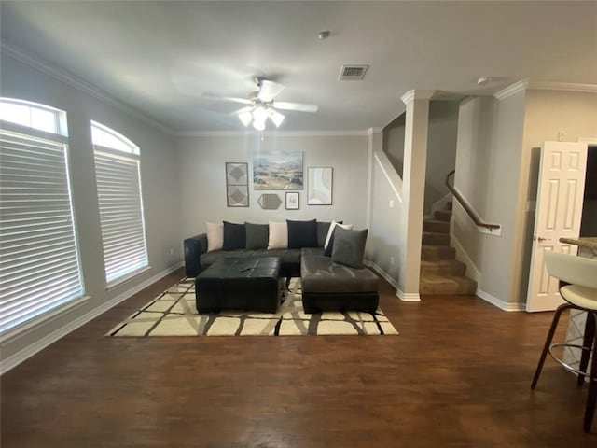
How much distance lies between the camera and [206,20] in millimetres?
1792

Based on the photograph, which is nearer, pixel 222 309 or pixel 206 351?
pixel 206 351

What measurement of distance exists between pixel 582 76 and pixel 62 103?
5401 mm

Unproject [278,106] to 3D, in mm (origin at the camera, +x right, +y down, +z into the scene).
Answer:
(-221, -1293, 2779)

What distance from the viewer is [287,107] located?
2.86 m

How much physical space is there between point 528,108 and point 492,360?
9.15ft

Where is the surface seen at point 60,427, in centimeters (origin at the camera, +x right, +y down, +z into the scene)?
(-144, 123, 152)

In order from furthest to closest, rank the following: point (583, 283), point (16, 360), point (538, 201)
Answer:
point (538, 201)
point (16, 360)
point (583, 283)

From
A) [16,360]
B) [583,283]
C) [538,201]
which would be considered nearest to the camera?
[583,283]

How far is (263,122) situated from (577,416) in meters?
3.54

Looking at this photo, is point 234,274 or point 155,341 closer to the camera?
point 155,341

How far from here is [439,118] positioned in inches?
205

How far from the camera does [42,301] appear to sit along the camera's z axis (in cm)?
231

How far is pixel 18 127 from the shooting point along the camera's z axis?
2.10 metres

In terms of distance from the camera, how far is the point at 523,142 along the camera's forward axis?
2.92 m

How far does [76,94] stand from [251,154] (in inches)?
109

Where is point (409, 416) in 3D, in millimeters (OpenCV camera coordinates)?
(706, 1220, 1594)

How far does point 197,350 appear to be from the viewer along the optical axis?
227 cm

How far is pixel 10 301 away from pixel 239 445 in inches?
86.9

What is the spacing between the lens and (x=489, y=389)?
71.6 inches

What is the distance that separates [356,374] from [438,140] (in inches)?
205

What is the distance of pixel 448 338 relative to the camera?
97.3 inches

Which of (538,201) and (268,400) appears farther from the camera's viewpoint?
(538,201)
